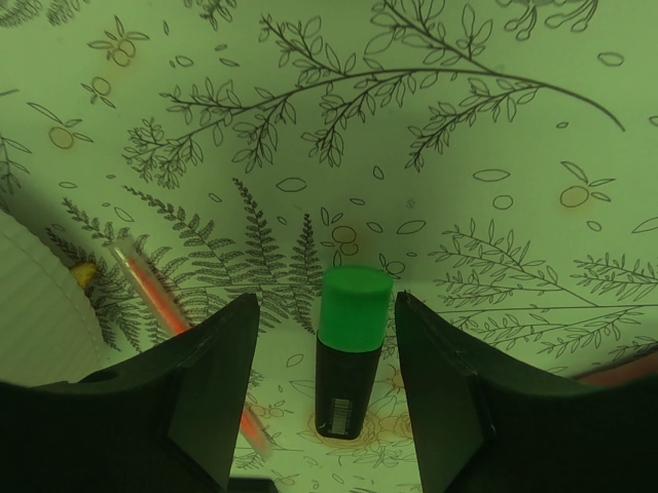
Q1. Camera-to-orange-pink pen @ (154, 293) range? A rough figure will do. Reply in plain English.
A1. I'd estimate 0.17m.

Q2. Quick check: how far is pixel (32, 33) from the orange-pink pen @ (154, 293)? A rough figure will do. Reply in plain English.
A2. Straight line: 0.10m.

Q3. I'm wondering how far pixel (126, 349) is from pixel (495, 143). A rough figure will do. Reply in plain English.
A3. My estimate is 0.19m.

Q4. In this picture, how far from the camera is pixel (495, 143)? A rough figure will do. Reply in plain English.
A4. Close to 0.12m.

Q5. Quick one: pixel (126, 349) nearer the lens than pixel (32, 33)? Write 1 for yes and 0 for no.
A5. 0

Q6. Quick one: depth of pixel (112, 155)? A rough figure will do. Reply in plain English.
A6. It's 0.14m away.

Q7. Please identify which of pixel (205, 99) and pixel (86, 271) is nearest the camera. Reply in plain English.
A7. It looks like pixel (205, 99) is nearer.

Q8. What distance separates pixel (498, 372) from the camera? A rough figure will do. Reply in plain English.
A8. Depth: 0.08m.

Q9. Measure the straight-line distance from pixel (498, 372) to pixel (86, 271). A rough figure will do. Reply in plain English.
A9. About 0.16m apart.

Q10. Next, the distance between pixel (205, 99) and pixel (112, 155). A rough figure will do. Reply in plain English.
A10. It's about 0.04m.

